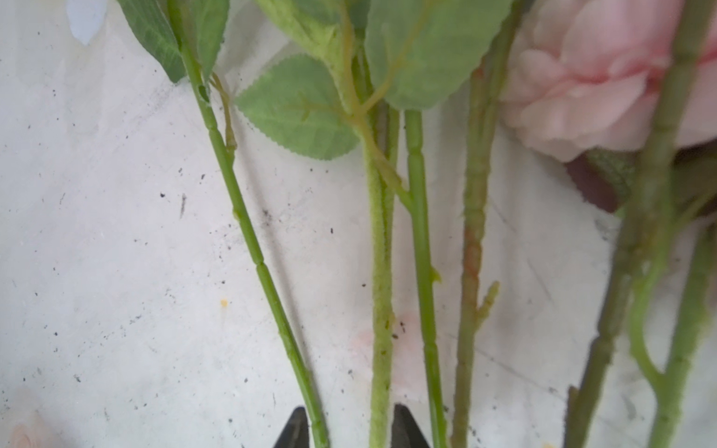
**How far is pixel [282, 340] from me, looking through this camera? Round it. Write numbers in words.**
Fourteen centimetres

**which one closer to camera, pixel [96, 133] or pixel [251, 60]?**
Pixel [251, 60]

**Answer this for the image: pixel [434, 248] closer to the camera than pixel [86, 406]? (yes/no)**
Yes

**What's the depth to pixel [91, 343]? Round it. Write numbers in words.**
Eighteen centimetres

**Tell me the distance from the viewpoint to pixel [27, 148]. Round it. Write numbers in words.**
Twenty centimetres

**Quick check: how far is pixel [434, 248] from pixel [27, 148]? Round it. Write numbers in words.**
Twenty-six centimetres

